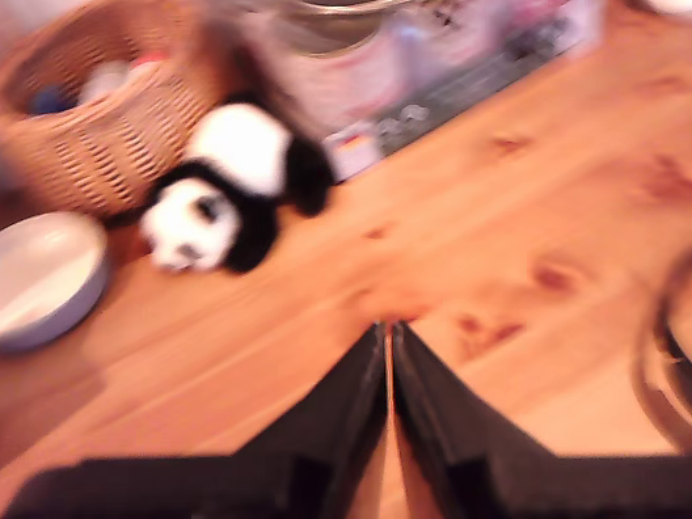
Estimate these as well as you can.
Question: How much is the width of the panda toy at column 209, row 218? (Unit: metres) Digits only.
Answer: 0.10

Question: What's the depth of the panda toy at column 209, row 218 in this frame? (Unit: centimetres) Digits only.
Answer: 46

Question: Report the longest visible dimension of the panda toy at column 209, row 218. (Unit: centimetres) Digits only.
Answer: 15

